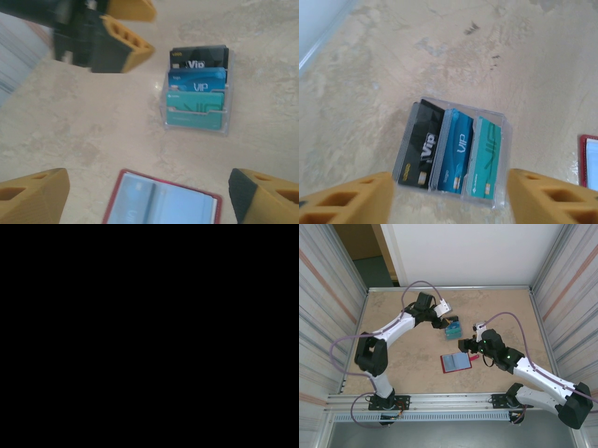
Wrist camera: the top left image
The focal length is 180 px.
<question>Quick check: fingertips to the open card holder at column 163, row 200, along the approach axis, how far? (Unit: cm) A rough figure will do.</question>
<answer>~10 cm</answer>
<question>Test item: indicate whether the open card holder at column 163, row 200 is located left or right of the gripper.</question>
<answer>right</answer>
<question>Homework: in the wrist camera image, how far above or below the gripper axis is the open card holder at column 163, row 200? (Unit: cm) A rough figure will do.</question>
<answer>down 16 cm</answer>
